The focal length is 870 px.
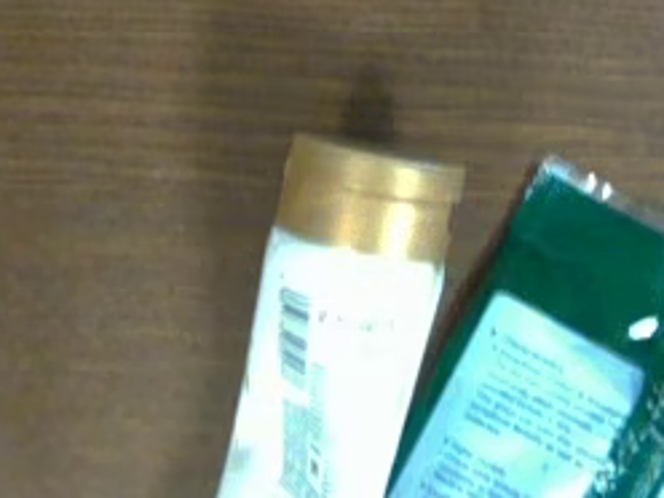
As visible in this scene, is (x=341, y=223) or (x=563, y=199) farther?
(x=563, y=199)

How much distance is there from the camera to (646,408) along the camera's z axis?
26.5 centimetres

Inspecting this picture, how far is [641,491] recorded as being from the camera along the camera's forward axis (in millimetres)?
264

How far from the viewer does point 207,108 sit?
0.871 ft

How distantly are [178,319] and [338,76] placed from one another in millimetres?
90

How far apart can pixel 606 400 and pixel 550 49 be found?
0.108 metres

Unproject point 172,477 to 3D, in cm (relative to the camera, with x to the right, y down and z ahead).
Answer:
(-4.9, 7.1, 27.8)

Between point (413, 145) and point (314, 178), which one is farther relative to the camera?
point (413, 145)

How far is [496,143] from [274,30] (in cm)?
7.7

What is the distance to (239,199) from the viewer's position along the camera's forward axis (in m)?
0.269

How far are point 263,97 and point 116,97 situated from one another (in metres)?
0.045

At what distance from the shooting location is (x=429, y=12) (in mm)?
262

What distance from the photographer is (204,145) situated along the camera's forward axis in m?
0.267

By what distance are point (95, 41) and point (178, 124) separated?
36 mm

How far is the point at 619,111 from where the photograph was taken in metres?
0.265

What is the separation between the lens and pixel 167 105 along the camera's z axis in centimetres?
26.6

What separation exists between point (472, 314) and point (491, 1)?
9.6 cm

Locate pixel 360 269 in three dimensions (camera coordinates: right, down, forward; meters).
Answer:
(0.007, 0.005, 0.219)

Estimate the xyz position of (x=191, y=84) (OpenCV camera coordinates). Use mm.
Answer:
(-43, -51, 265)

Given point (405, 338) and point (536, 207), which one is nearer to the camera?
point (405, 338)

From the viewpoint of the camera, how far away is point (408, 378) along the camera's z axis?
0.229m
